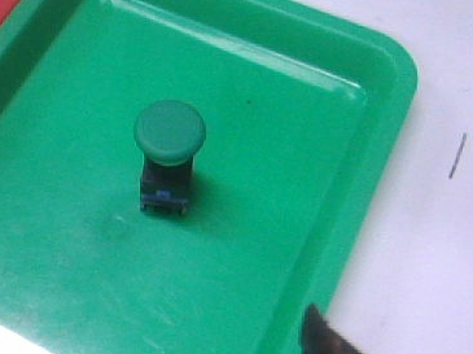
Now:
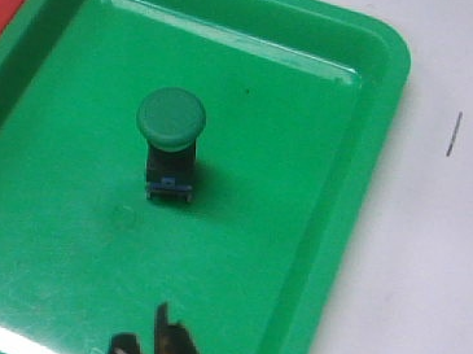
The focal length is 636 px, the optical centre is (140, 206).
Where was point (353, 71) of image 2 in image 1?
[357, 87]
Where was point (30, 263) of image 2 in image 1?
[16, 272]
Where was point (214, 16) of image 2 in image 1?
[217, 22]
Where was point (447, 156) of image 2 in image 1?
[450, 178]
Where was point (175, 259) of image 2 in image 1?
[167, 274]
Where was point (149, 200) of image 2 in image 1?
[143, 211]
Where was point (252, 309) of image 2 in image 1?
[244, 329]
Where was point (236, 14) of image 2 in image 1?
[240, 22]
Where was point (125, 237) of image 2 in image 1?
[116, 249]
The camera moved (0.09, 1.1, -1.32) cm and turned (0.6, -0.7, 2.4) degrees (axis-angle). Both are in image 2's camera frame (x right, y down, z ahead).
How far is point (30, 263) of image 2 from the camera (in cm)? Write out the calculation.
Match in image 1: (16, 272)
Lens distortion: small
Corrected for the turn = (16, 272) rotated by (-0.6, 0.7, -2.4) degrees = (27, 284)
Parallax in y = 284 - 263 = 21 px
Pixels from centre = 284 - 206 = 78 px
Depth = (focal length * move down - pixels from centre * move ahead) / parallax = (636 * 1.1 - 78 * (-1.32)) / 21 = (699.6 - (-102.96)) / 21 = 802.56 / 21 = 38.2 cm
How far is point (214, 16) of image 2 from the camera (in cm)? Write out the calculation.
Match in image 1: (217, 22)
Lens distortion: small
Corrected for the turn = (217, 22) rotated by (-0.6, 0.7, -2.4) degrees = (217, 26)
Parallax in y = 26 - 16 = 10 px
Pixels from centre = 26 - 206 = -180 px
Depth = (focal length * move down - pixels from centre * move ahead) / parallax = (636 * 1.1 - (-180) * (-1.32)) / 10 = (699.6 - 237.6) / 10 = 462 / 10 = 46.2 cm
